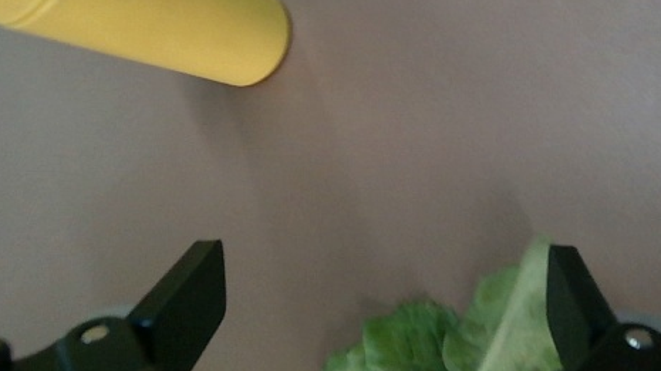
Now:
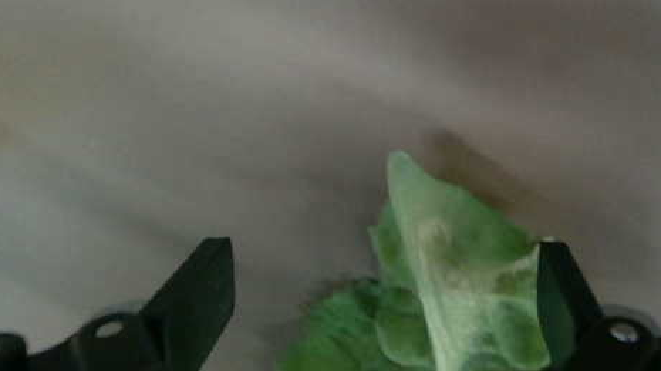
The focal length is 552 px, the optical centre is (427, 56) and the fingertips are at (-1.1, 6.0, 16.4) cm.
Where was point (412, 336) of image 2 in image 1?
[464, 357]
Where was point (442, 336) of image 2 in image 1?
[494, 357]
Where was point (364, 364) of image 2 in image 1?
[415, 358]
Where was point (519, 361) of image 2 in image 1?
out of view
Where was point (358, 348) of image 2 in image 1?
[417, 346]
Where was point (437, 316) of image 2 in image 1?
[500, 343]
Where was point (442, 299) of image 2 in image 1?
[511, 333]
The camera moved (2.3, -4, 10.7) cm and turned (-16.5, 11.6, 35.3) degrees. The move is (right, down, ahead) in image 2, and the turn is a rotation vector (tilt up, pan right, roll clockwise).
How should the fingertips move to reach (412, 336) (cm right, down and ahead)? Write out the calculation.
In image 1: (464, 357)
Lens distortion: small
Corrected for the turn = (464, 357) rotated by (16.5, -11.6, -35.3) degrees = (464, 144)
Shift in y = 144 - 336 = -192 px
Pixels from centre = 144 - 56 = 88 px
Depth = (focal length * move down - pixels from centre * move ahead) / shift = (552 * (-4) - 88 * 10.7) / (-192) = (-2208 - 941.6) / (-192) = -3149.6 / (-192) = 16.4 cm
Right of the camera = (x - centre x) * depth / focal length = (412 - 427) * 16.4 / 552 = -0.4 cm
Down from the camera = (y - centre y) * depth / focal length = (336 - 56) * 16.4 / 552 = 8.3 cm
Offset = (right, down, depth) - fingertips = (-0.4, 8.3, 16.4) - (-1.1, 6.0, 16.4) = (0.7, 2.3, 0.0) cm
Between the fingers? no
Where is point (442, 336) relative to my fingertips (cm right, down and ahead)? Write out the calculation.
In image 1: (494, 357)
Lens distortion: small
Corrected for the turn = (494, 357) rotated by (16.5, -11.6, -35.3) degrees = (485, 128)
Shift in y = 128 - 336 = -208 px
Pixels from centre = 128 - 56 = 72 px
Depth = (focal length * move down - pixels from centre * move ahead) / shift = (552 * (-4) - 72 * 10.7) / (-208) = (-2208 - 770.4) / (-208) = -2978.4 / (-208) = 14.3 cm
Right of the camera = (x - centre x) * depth / focal length = (442 - 427) * 14.3 / 552 = 0.4 cm
Down from the camera = (y - centre y) * depth / focal length = (336 - 56) * 14.3 / 552 = 7.3 cm
Offset = (right, down, depth) - fingertips = (0.4, 7.3, 14.3) - (-1.1, 6.0, 16.4) = (1.5, 1.3, -2.1) cm
Between the fingers? maybe
